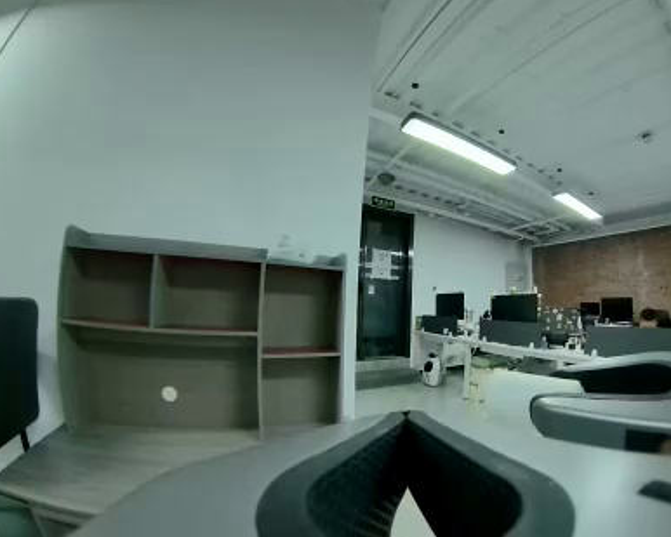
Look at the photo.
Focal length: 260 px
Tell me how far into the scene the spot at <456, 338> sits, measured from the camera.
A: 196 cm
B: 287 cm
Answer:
B
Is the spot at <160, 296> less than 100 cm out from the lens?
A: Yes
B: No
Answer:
A
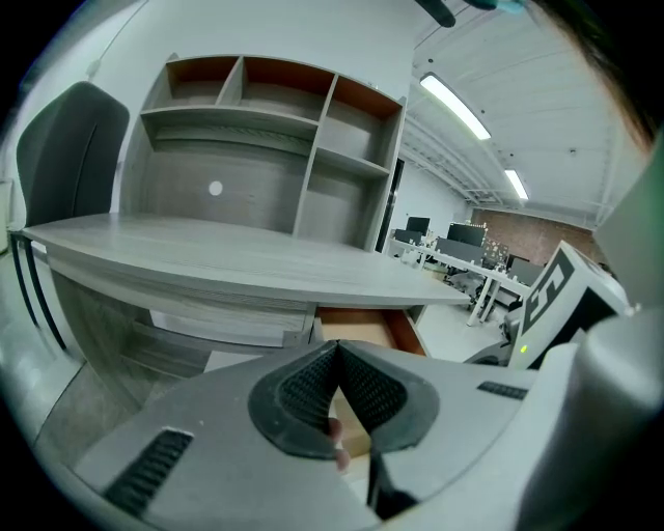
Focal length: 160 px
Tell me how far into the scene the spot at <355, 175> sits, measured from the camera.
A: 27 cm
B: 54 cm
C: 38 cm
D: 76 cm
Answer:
B
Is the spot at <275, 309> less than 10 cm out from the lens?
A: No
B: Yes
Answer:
A
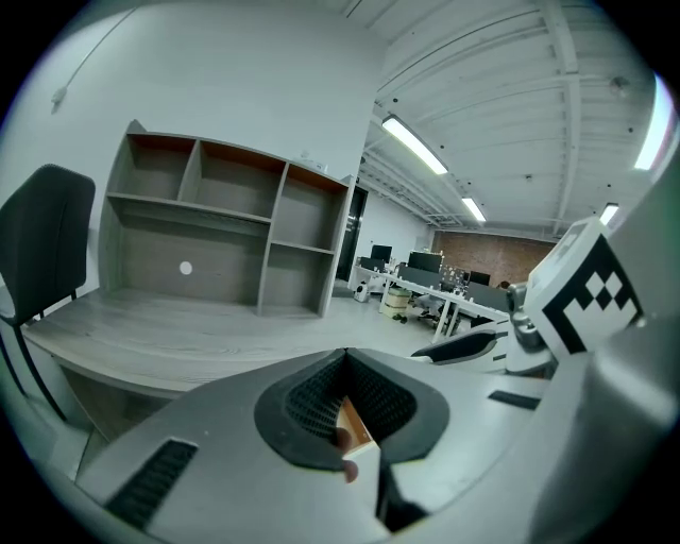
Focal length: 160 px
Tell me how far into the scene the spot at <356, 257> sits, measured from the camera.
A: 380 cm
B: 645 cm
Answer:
A
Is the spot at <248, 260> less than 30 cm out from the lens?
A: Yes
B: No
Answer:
B
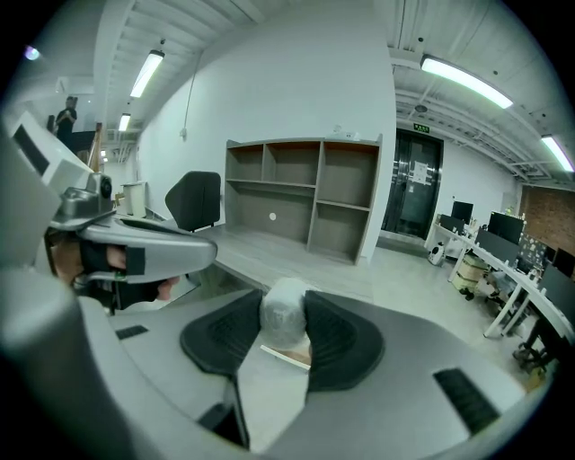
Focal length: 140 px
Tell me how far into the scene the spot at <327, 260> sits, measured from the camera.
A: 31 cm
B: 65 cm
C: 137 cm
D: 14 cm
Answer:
B
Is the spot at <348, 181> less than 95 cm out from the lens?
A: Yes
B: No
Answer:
A
